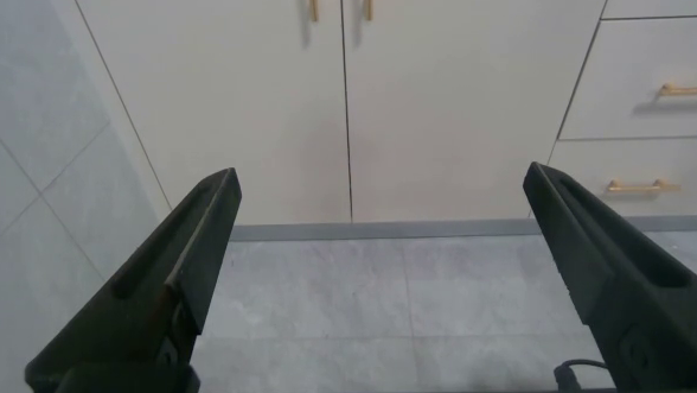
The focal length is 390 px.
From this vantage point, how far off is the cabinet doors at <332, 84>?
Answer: 25.8 inches
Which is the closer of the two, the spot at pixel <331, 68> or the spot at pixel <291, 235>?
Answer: the spot at pixel <331, 68>
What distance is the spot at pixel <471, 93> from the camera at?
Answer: 26.1 inches
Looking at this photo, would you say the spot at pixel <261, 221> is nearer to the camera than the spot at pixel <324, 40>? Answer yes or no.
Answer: no
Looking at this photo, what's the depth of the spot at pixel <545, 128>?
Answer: 27.9 inches
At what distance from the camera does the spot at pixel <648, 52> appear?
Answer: 24.3 inches
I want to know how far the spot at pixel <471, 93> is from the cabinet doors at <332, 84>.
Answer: 9.5 inches
